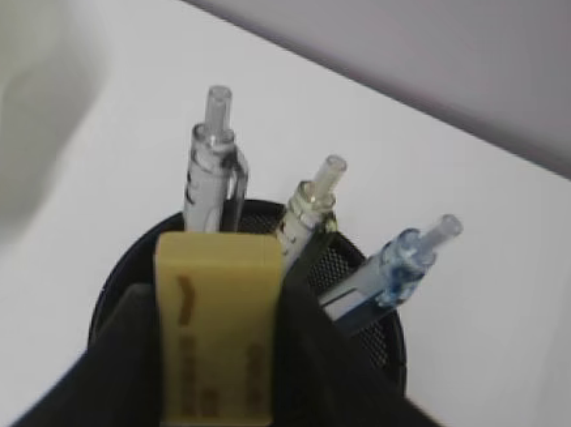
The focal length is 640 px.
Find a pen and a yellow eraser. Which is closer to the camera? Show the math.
Pen: pixel (390, 276), depth ≈ 15.7 cm
Yellow eraser: pixel (218, 281), depth ≈ 10.4 cm
Depths: 10.4 < 15.7
Answer: yellow eraser
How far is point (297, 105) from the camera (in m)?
0.30
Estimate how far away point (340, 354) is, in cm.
9.1
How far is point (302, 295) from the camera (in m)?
0.11
